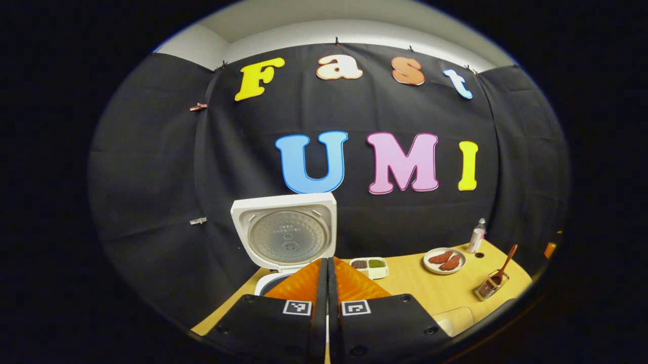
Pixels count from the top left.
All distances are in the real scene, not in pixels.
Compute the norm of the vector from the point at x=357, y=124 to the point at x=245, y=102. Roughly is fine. The distance separating the point at x=357, y=124 and the point at x=245, y=102 is roughly 61 centimetres.
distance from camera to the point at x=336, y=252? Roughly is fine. The camera is separated from the point at x=336, y=252 by 74 centimetres.
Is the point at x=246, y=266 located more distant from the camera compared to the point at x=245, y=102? Yes
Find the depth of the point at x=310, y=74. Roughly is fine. The distance from the camera to the point at x=310, y=74 is 64 centimetres.
